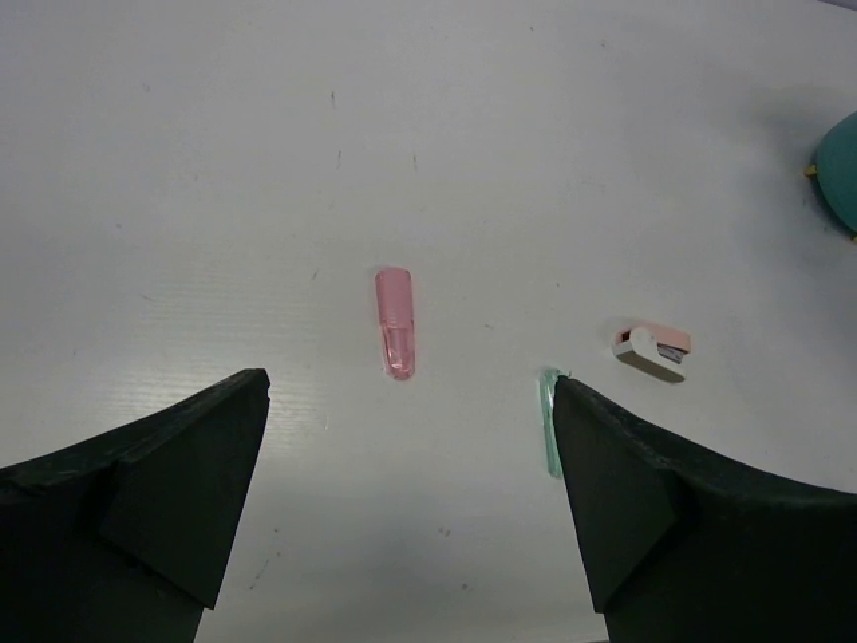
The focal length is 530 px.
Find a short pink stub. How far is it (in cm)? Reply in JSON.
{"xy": [394, 322], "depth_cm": 39.6}
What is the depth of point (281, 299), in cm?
38.6
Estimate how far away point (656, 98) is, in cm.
54.1
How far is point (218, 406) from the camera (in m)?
0.116
